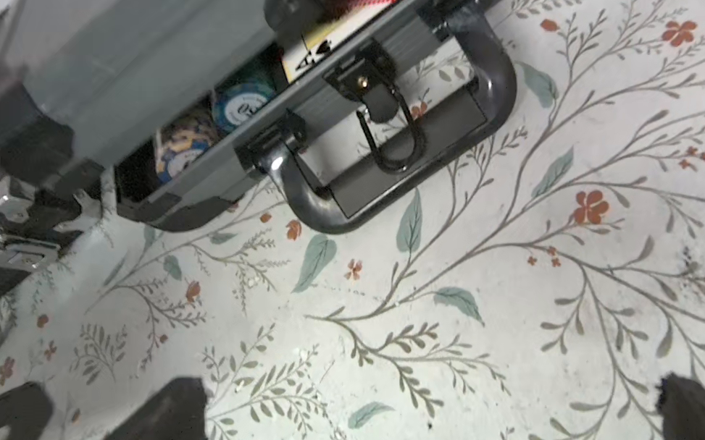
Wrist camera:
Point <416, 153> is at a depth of 24.1 cm.
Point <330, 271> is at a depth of 27.9 cm.
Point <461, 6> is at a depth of 22.4 cm.
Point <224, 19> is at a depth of 22.1 cm.
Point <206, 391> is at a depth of 30.6 cm.
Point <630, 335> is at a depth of 19.1 cm.
